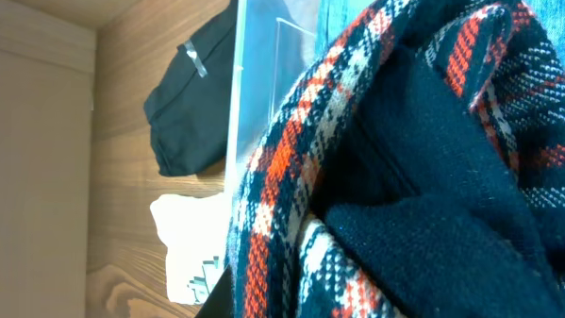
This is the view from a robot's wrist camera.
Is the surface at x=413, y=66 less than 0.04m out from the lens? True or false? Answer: False.
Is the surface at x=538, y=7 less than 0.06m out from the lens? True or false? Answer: False.
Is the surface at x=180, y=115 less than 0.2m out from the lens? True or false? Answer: False.
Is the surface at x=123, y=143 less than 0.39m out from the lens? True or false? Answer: False.
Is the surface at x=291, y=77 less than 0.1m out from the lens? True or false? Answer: False.
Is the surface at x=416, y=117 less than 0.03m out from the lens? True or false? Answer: False.
